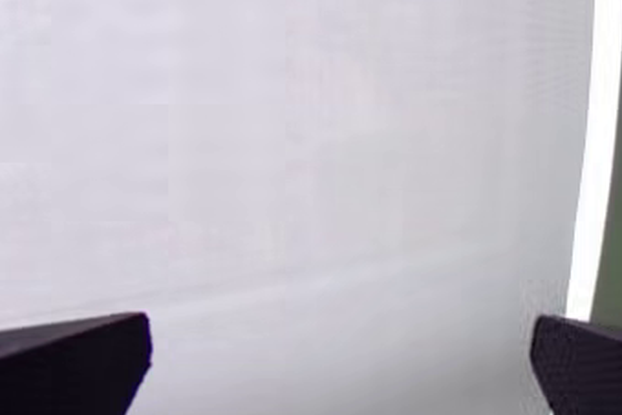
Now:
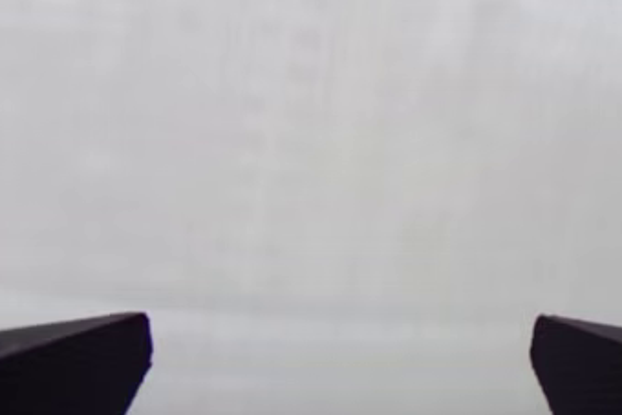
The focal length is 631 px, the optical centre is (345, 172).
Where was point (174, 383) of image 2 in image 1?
hidden
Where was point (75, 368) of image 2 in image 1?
on the gripper
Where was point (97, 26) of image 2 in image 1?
out of view
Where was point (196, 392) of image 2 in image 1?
hidden
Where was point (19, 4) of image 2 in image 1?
out of view
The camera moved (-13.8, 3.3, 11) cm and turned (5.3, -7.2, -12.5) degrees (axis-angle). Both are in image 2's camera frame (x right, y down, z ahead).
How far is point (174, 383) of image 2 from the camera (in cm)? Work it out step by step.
Same point in image 1: hidden, so can't triangulate
Depth ~ 26.9 cm
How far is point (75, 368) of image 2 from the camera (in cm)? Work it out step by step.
Same point in image 1: it moves with the camera, so can't triangulate
Depth ~ 7.9 cm
